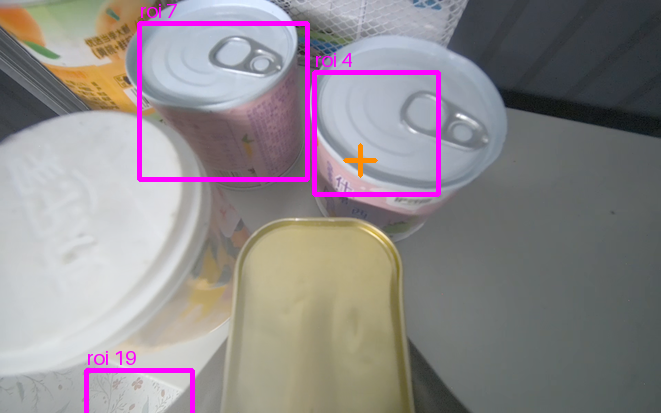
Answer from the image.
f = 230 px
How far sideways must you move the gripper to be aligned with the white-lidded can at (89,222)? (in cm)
It's 5.6 centimeters to the left.
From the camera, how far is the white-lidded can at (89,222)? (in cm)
Roughly 5.7 centimeters.
